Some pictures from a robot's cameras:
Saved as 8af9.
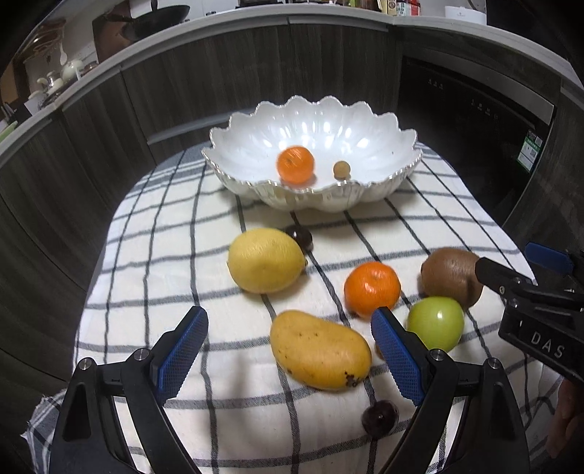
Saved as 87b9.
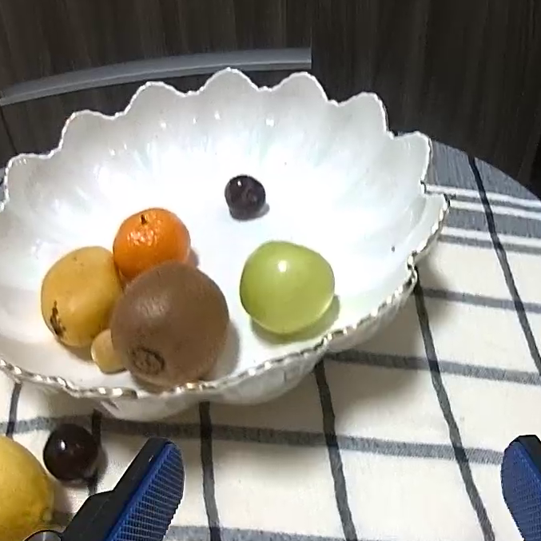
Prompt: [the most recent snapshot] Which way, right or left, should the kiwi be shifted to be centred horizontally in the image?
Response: right

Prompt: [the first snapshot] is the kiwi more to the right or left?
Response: right

